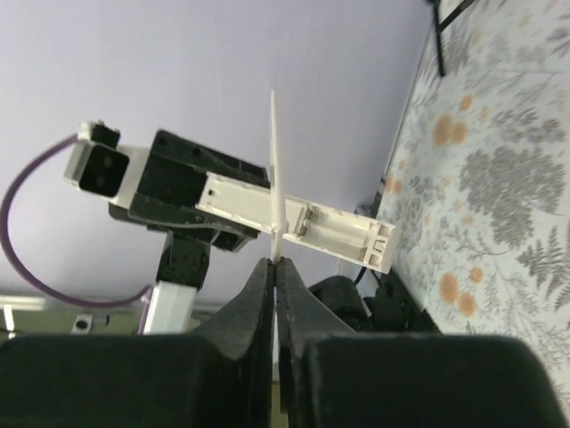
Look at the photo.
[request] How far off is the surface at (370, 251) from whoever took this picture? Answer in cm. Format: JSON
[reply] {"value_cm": 23.4}
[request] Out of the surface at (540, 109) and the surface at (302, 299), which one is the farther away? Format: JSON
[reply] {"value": "surface at (540, 109)"}
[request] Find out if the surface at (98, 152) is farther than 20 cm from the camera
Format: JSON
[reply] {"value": true}
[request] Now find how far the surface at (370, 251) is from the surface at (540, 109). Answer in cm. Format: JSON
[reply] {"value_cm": 28.1}
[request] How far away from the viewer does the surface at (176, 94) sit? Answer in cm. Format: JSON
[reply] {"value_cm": 69.4}
